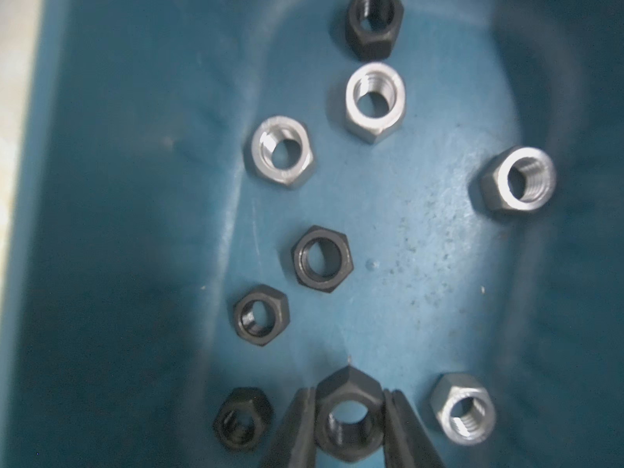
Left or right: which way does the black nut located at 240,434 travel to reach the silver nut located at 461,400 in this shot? right
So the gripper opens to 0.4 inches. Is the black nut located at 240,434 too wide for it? yes
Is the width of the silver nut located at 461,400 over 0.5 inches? yes
